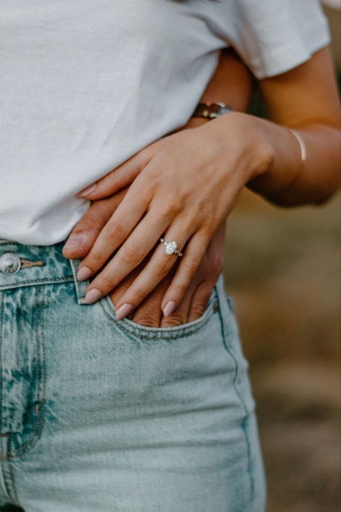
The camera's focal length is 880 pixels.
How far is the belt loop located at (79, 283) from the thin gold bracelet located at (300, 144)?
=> 8.7 inches
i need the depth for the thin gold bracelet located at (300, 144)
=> 28.1 inches
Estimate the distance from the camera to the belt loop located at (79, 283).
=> 24.5 inches
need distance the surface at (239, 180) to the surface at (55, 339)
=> 7.1 inches
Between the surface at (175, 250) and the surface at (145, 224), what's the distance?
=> 1.1 inches
